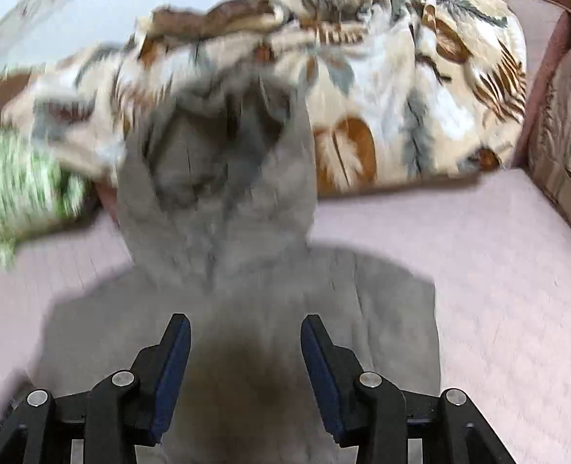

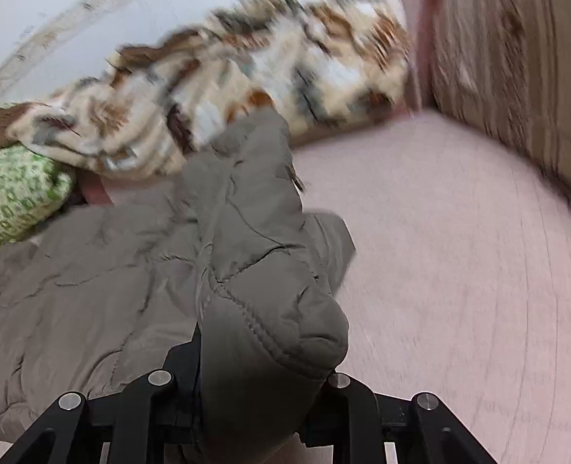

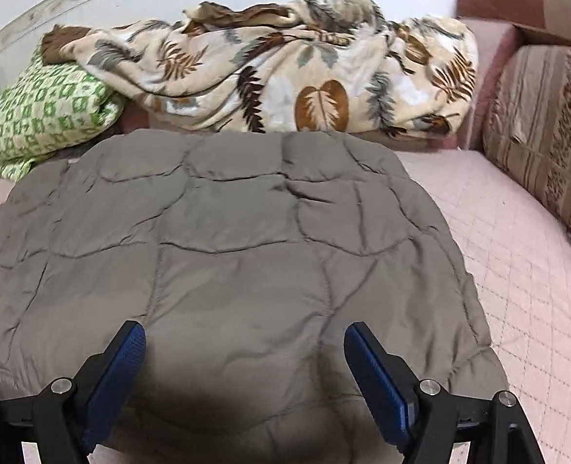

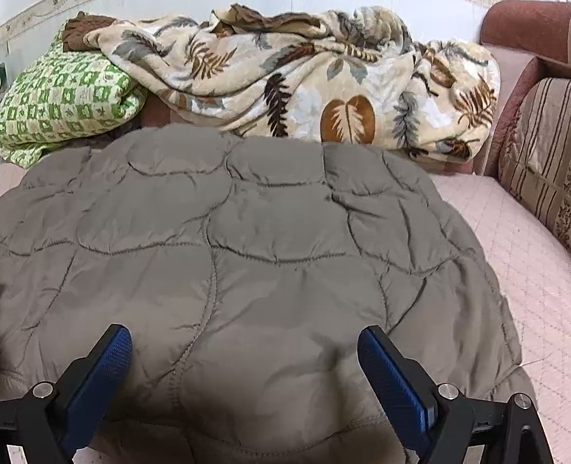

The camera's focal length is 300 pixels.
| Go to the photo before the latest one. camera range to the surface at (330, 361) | 5.5 inches |
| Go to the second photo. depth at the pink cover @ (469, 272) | 9.9 inches |
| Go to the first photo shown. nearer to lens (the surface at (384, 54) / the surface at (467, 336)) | the surface at (467, 336) |
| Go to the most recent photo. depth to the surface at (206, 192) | 8.1 inches |
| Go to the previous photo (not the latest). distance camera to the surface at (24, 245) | 7.2 inches |
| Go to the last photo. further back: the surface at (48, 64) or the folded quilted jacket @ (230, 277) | the surface at (48, 64) |
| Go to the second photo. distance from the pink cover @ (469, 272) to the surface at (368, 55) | 18.6 inches |
